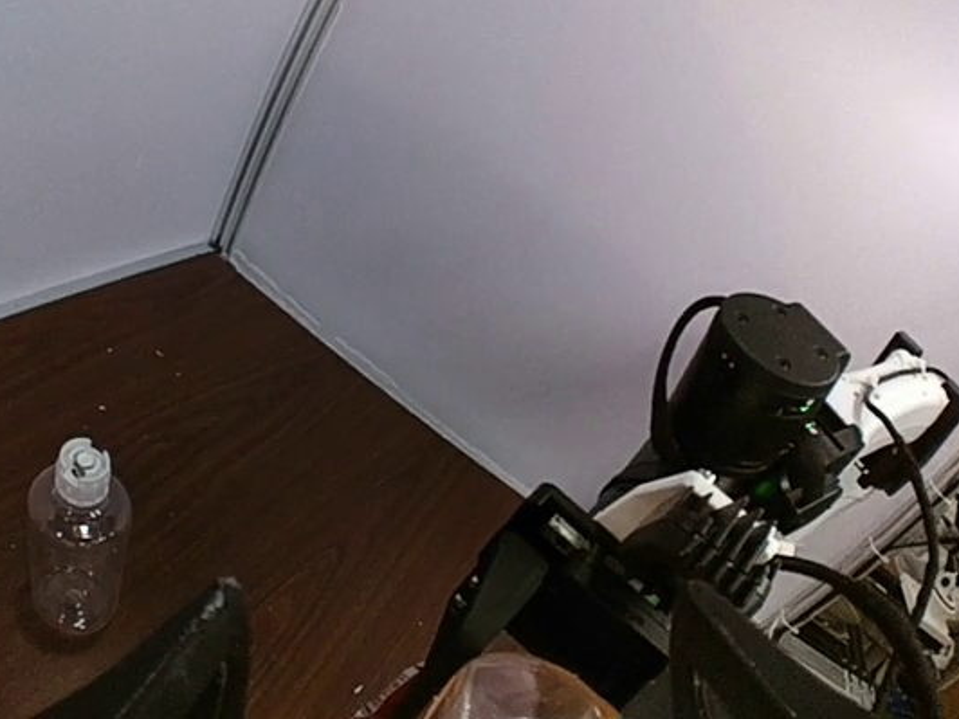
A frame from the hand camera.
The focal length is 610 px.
Right now, the whitish bottle cap at (83, 465) is 28.2 cm from the gripper tips.
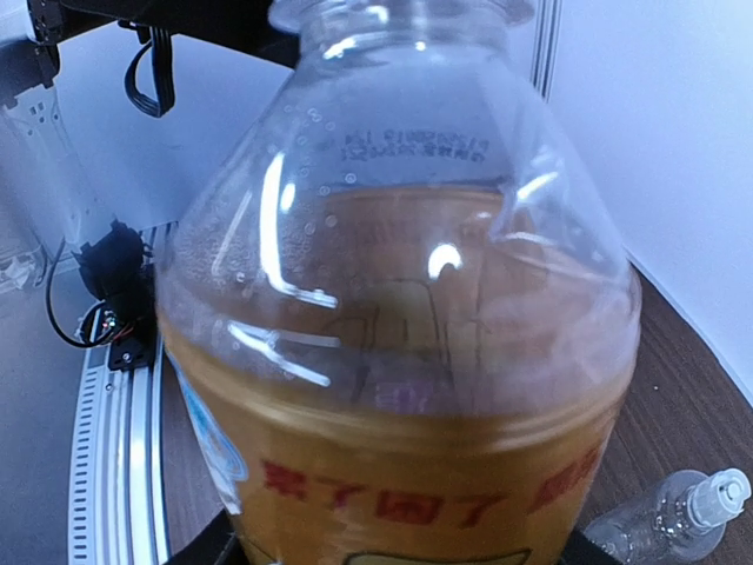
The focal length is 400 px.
Right now, the bottle at (688, 506) is 22.4 cm from the gripper tips.
